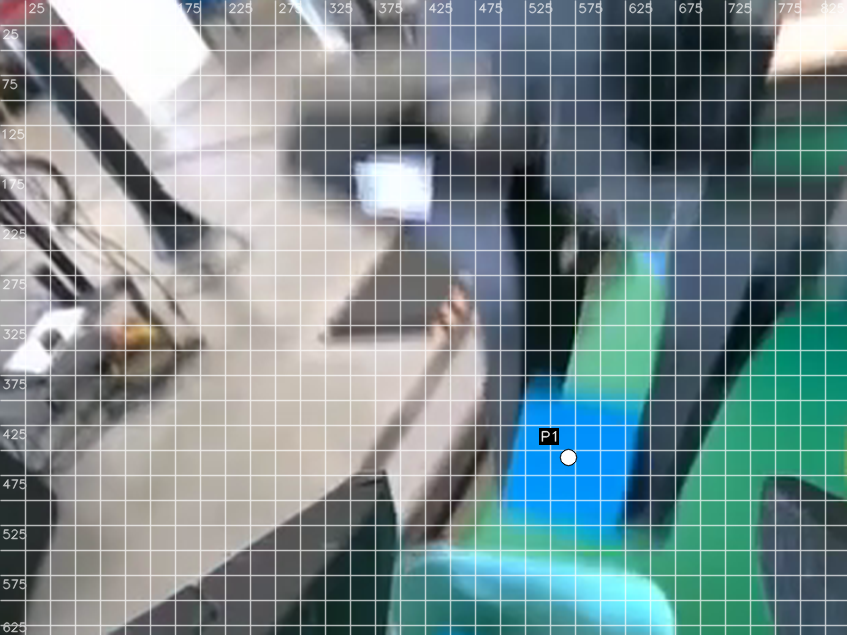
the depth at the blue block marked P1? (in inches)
Approx. 8.3 inches.
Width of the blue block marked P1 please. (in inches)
Approx. 1.1 inches.
